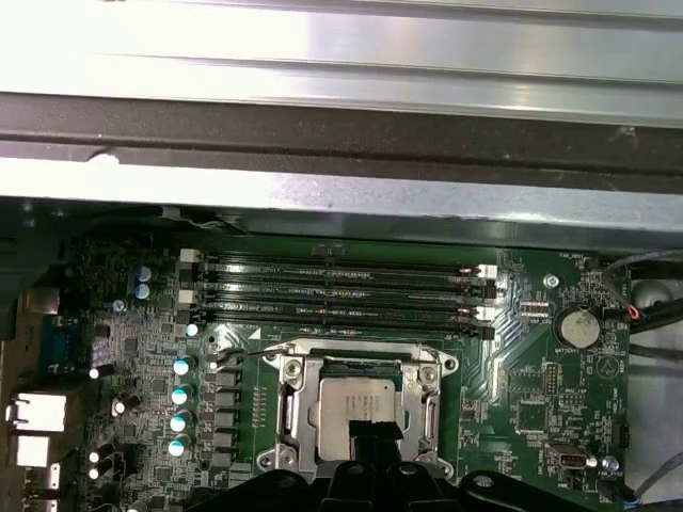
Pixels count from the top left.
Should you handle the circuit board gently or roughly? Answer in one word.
Gently
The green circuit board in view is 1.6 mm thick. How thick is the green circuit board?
The green circuit board is 1.6 mm thick.
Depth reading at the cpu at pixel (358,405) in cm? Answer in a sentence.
The image puts the cpu at pixel (358,405) at a depth of 21 cm.
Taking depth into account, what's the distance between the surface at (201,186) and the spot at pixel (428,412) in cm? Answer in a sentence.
A string stretched from the surface at (201,186) to the spot at pixel (428,412) would measure 18 cm.
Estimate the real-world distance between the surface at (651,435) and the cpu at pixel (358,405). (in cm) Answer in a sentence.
A straight line from the surface at (651,435) to the cpu at pixel (358,405) would be 17 cm long.
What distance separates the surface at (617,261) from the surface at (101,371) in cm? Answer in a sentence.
A string stretched from the surface at (617,261) to the surface at (101,371) would measure 26 cm.
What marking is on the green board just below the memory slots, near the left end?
A small white triangle
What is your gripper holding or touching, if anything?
Nothing clearly held; its tip is over the processor
